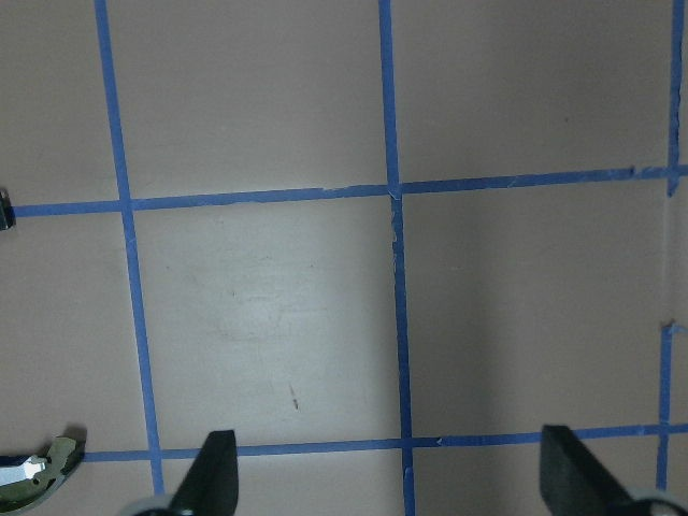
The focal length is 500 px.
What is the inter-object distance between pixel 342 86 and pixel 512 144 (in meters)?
0.156

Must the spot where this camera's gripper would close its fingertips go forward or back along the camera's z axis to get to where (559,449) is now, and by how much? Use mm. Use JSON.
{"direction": "back", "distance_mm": 28}

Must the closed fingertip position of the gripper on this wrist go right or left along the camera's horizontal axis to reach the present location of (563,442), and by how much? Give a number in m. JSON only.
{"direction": "right", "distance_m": 0.045}

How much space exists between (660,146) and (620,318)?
155 mm

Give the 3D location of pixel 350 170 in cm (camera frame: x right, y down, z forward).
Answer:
(0.4, -7.9, 43.9)

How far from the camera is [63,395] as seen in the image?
474 mm

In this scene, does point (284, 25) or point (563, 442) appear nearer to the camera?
point (563, 442)

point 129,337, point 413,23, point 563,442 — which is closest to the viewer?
point 563,442

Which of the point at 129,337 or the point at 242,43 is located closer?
the point at 242,43

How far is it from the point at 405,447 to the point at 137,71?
41.9 centimetres

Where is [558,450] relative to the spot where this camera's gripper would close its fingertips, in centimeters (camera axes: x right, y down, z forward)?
(4.4, -0.7, -2.8)

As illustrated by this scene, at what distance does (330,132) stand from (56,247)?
27.0 centimetres

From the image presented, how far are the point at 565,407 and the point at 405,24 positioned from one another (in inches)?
14.78

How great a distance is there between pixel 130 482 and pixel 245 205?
0.967ft

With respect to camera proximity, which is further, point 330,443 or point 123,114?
point 330,443

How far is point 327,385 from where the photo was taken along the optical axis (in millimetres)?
469

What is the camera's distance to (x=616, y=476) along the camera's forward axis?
47.7 cm

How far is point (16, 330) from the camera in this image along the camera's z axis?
466mm

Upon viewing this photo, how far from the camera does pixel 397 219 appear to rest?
1.460 feet

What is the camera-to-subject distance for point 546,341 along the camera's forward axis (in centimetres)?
45.9

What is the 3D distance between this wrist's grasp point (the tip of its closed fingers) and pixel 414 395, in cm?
32.0

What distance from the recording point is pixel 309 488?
484 mm

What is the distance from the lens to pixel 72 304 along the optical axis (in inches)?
18.16

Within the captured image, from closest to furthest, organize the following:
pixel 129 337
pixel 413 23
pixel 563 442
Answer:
pixel 563 442 < pixel 413 23 < pixel 129 337

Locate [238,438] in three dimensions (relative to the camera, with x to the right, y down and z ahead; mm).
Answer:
(-104, 171, 478)

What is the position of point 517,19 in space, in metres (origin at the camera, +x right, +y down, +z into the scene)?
(0.144, -0.202, 0.419)

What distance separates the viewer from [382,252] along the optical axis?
44.9 centimetres
